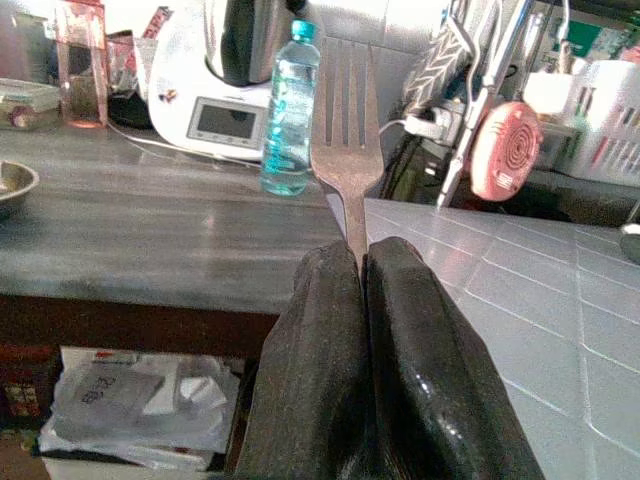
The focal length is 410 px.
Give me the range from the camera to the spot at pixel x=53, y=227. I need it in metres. 0.378 metres.
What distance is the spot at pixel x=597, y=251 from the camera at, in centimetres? 61.2 centimetres.
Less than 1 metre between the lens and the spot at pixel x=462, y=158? Yes.
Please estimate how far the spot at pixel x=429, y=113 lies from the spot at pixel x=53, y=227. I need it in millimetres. 680 millimetres.
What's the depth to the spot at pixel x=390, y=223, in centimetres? 56.1 centimetres.
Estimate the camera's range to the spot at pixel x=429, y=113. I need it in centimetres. 80.8 centimetres.
